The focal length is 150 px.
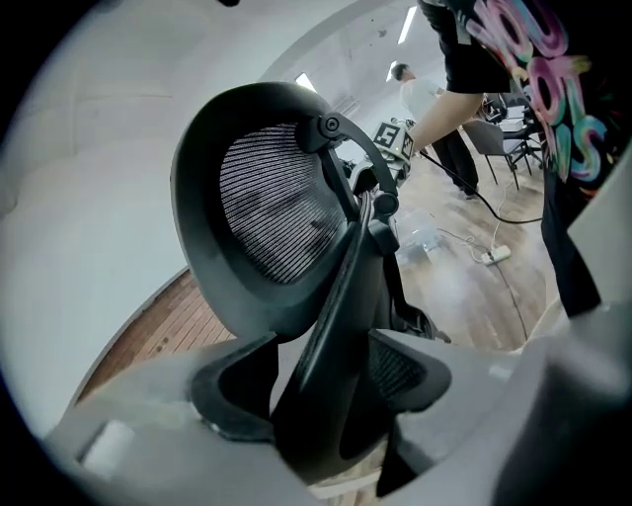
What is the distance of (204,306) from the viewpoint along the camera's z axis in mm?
889
